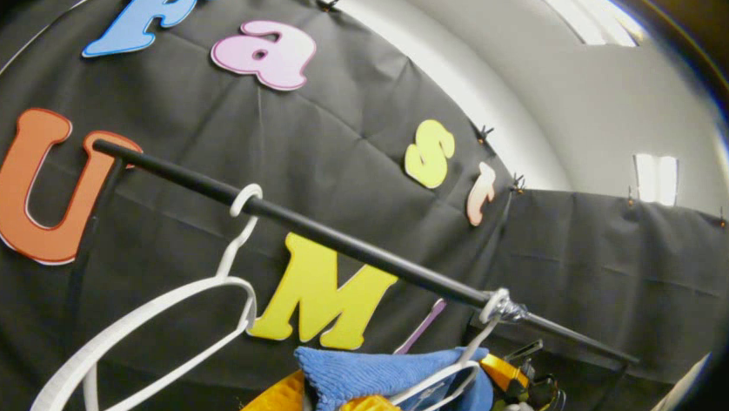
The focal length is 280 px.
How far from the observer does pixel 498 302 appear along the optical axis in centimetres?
20.3

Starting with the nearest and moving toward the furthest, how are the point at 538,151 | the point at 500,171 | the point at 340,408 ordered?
the point at 340,408
the point at 500,171
the point at 538,151

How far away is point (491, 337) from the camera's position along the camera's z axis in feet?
2.942

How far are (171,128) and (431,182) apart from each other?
660 mm

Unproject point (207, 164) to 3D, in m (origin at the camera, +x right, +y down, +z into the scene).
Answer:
(-0.273, -0.093, 0.435)

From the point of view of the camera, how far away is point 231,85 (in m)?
0.457

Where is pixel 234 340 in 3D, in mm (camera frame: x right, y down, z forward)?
(-248, 294, 439)

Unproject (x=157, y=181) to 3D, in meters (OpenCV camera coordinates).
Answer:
(-0.339, -0.060, 0.371)

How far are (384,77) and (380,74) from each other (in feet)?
0.053

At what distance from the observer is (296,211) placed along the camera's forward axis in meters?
0.534

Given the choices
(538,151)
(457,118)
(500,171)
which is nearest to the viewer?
(457,118)

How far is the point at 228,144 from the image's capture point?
1.505 feet

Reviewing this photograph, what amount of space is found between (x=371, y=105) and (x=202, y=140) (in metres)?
0.410

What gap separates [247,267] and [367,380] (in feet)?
1.369

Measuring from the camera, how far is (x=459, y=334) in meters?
0.964

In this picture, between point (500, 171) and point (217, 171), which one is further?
point (500, 171)

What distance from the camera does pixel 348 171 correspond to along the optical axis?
2.023ft

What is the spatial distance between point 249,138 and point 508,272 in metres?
1.066

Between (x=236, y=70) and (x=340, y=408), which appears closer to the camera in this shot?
(x=340, y=408)

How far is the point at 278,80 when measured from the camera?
1.680 ft

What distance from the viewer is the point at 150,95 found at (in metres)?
0.359

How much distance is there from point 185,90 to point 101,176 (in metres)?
0.233

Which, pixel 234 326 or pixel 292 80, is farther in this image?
pixel 292 80
